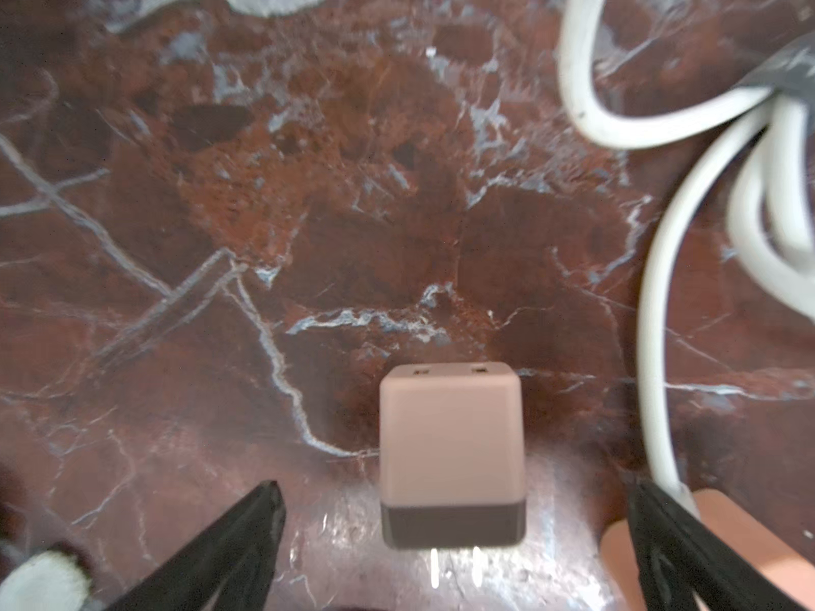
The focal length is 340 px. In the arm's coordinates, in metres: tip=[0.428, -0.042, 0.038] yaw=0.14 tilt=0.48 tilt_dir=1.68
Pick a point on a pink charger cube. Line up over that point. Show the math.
Pink charger cube: at (451, 449)
Going straight down, the gripper lands at: (454, 498)
Offset right in the picture ≈ 0.000 m
Offset up in the picture ≈ 0.012 m
Picture right, in the arm's axes = (cos(yaw), sin(yaw)) = (cos(0.14), sin(0.14)) = (0.990, 0.140)
Picture up, in the arm's axes = (-sin(yaw), cos(yaw)) = (-0.140, 0.990)
Move = offset right × picture right + offset up × picture up = 0.000 × (0.990, 0.140) + 0.012 × (-0.140, 0.990) = (-0.002, 0.012) m
Target = tip + move = (0.428, -0.042) + (-0.002, 0.012) = (0.426, -0.030) m
Distance to move = √((-0.002)² + 0.012²) = 0.012 m
Lined up to begin with (within 0.02 m)? 0.012 < 0.02, so yes
